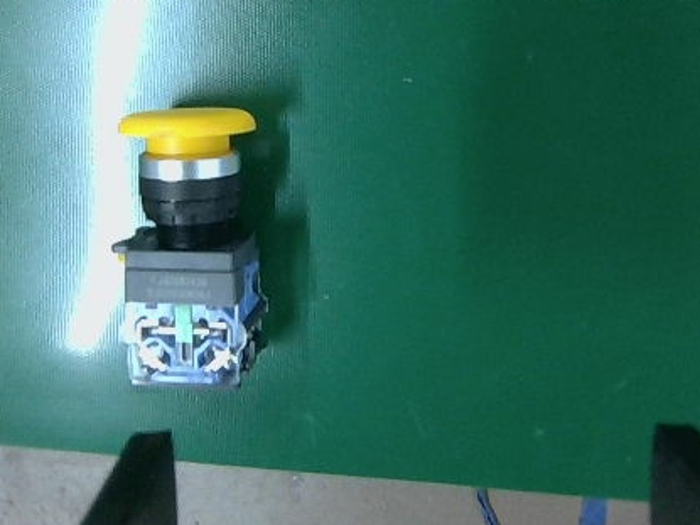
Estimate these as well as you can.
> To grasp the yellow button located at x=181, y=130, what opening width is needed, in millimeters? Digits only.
14
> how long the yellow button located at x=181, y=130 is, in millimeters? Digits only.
37
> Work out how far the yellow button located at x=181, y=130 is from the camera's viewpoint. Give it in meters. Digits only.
0.224
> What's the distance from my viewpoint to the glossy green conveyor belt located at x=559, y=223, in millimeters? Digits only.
235
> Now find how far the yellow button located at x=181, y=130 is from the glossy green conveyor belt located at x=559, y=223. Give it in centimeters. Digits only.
11.5
